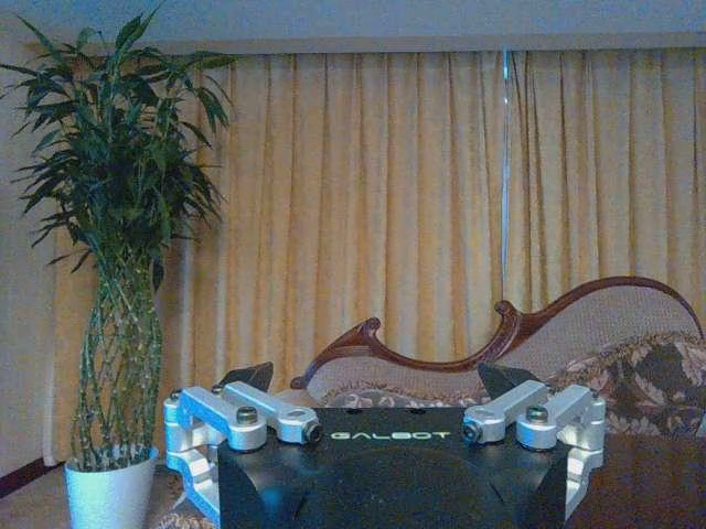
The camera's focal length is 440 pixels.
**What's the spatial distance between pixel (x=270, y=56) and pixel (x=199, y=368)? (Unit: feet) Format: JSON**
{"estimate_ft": 5.9}

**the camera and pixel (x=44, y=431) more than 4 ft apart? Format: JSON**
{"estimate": true}

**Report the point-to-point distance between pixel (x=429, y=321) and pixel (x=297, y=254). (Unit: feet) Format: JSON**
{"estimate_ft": 2.7}

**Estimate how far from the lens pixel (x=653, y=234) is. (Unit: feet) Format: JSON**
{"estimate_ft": 7.6}

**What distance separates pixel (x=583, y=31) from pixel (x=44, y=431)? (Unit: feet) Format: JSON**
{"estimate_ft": 11.6}

